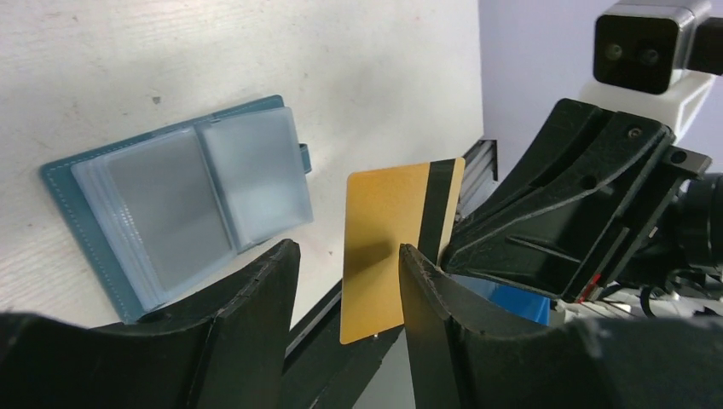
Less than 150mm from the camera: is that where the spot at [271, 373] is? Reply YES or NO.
YES
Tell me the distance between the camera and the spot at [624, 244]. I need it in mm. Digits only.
192
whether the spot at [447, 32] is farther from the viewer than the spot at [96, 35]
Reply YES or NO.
YES
